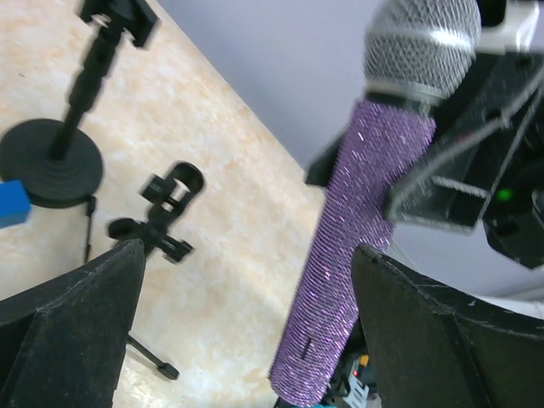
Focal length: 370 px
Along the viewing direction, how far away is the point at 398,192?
Approximately 17.2 cm.

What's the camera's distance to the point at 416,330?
Approximately 9.3 cm.

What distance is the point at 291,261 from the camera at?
Approximately 57.9 cm.

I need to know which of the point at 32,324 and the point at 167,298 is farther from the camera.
The point at 167,298.

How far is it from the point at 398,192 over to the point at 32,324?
Approximately 15.0 cm.

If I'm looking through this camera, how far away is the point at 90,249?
Approximately 37.9 cm.

